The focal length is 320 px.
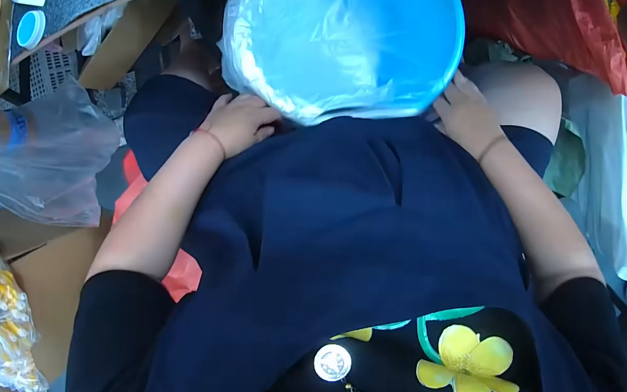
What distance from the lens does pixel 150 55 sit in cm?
88.3

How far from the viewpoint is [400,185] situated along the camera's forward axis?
313mm

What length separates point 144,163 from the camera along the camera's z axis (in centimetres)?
48.3

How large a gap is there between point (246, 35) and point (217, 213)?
0.911 ft

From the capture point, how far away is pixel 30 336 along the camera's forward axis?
0.586m

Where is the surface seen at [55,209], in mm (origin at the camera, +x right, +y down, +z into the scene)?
(-610, 37, 589)

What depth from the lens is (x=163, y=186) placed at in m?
0.372

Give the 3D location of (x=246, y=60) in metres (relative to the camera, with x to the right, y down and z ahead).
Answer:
(-0.100, -0.209, 0.461)

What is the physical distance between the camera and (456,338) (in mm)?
201

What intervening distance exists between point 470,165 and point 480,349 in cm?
26.7

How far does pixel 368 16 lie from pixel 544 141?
1.409 ft

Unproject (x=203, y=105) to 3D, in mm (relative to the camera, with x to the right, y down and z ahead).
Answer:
(-177, -147, 490)

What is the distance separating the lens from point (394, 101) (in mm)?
470

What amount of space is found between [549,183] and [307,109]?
76.5 cm

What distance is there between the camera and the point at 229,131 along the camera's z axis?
43.6 cm

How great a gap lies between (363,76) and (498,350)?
0.667 m

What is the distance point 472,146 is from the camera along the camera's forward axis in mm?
401

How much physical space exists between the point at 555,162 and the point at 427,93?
59.8 centimetres
